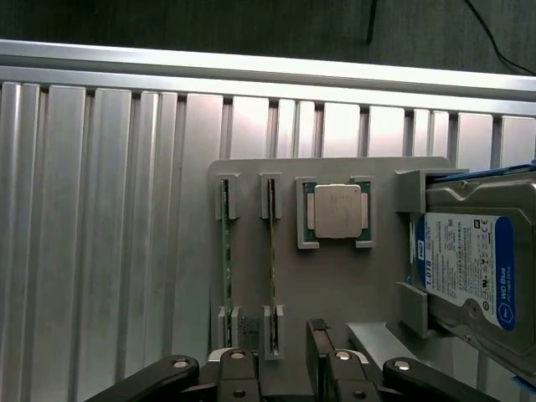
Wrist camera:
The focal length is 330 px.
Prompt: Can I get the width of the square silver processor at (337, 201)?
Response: about 3.7 centimetres

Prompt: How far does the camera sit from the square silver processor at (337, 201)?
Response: about 26.4 centimetres

